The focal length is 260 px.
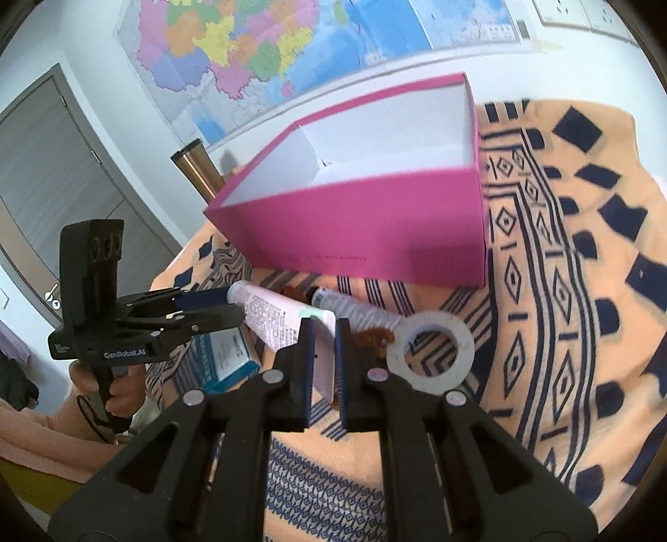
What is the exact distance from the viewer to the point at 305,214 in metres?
0.20

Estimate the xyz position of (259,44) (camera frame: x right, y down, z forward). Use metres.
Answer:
(-0.119, -0.402, 0.337)

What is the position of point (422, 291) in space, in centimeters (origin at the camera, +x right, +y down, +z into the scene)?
(8.1, 2.4, 19.7)

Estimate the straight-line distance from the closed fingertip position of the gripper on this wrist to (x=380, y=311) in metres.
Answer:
0.07

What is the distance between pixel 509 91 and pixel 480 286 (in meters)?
0.29

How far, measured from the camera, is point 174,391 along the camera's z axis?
0.782 ft

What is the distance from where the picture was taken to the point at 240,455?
0.155ft

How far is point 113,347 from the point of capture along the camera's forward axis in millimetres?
116

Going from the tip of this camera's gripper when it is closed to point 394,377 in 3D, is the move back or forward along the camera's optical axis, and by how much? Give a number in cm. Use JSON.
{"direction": "back", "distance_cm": 5.1}

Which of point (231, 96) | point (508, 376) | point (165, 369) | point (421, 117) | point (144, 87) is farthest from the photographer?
point (144, 87)

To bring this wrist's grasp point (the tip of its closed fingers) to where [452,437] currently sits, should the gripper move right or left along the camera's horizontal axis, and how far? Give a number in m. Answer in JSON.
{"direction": "right", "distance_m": 0.035}

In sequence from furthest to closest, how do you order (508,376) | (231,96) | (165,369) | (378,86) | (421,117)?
(231,96), (378,86), (421,117), (165,369), (508,376)

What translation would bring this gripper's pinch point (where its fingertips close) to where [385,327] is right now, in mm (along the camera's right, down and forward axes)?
(44, 11, 50)

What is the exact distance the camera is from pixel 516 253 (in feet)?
0.55

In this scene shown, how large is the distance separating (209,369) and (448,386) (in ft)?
0.69

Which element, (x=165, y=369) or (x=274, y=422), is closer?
(x=274, y=422)

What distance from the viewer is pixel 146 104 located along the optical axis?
1.998 ft

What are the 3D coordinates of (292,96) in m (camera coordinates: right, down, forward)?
(-0.058, -0.313, 0.412)

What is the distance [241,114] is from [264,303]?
519mm

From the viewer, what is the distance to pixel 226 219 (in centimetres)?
26.9

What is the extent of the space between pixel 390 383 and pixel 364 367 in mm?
13

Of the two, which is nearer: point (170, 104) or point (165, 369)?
point (165, 369)

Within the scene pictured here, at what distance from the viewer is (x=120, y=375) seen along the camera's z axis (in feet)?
0.51

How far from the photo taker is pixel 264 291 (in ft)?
0.59

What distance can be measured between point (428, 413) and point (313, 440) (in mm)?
122

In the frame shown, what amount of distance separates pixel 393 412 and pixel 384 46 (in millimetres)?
417

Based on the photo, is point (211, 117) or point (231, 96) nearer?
point (231, 96)
